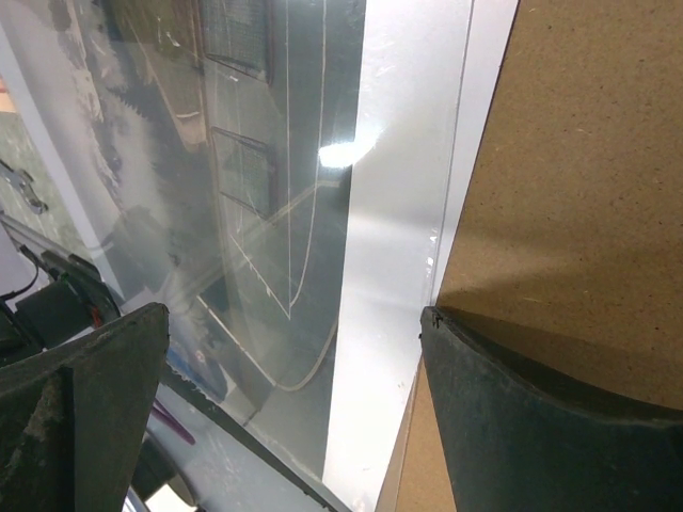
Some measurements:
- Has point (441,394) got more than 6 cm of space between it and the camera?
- Yes
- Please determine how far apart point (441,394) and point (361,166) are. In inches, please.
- 2.7 in
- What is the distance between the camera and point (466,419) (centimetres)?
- 10.7 cm
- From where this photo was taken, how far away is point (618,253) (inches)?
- 4.0 in
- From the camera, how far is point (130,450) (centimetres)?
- 11.5 cm
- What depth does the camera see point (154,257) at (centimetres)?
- 28.3 cm
